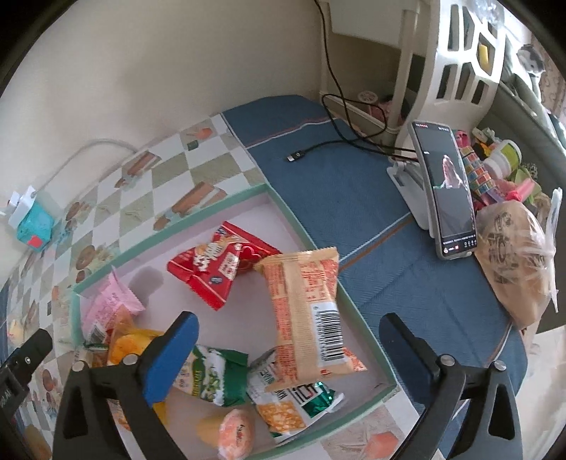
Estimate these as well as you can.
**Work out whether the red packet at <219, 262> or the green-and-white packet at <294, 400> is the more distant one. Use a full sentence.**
Comparing the red packet at <219, 262> with the green-and-white packet at <294, 400>, the object at greater depth is the red packet.

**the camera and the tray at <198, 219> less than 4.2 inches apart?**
no

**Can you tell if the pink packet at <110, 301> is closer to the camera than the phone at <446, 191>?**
yes

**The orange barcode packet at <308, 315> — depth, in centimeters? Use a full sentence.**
The camera sees the orange barcode packet at <308, 315> at a depth of 13 centimeters.

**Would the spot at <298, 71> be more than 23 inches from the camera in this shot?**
no

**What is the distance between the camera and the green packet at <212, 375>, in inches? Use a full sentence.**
Measured from the camera, the green packet at <212, 375> is 5 inches away.

